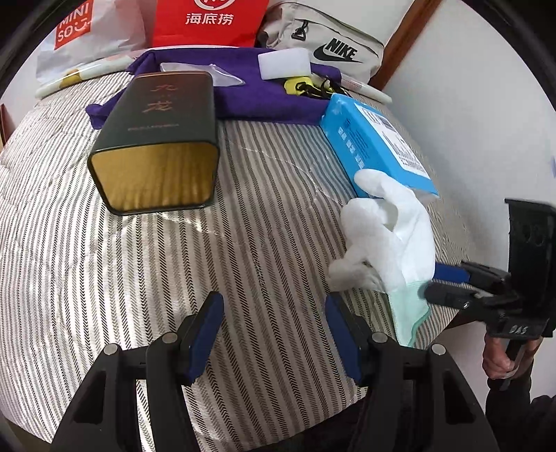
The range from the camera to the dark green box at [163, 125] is 9.4 cm.
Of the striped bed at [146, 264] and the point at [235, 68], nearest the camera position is the striped bed at [146, 264].
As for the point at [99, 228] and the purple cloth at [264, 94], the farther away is the purple cloth at [264, 94].
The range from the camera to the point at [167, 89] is 11.2 cm.
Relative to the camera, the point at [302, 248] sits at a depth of 16.4 cm.
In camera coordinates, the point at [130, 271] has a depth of 11.5 cm.
